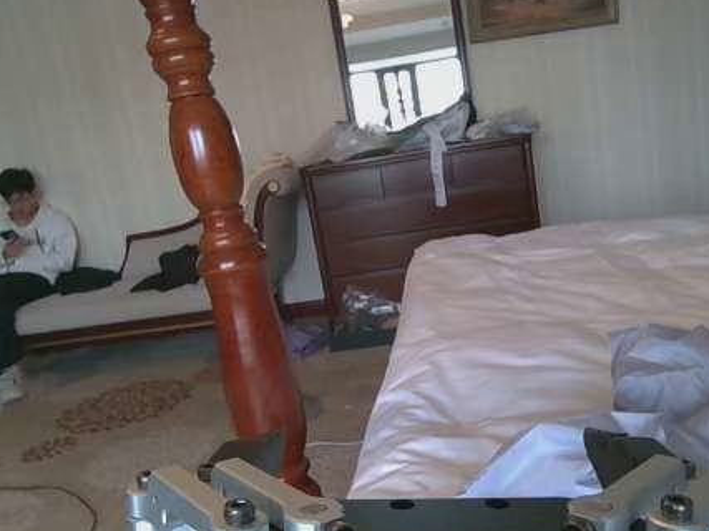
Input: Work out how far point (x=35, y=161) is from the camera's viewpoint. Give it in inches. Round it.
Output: 161 inches.
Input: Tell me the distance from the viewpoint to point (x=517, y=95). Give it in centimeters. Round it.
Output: Roughly 367 centimeters.
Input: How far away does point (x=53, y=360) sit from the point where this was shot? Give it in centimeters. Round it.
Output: Somewhere near 394 centimeters.
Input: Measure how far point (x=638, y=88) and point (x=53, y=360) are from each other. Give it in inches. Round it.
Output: About 146 inches apart.
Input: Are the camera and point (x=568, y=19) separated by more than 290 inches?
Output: no
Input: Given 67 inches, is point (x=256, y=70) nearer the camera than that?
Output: no
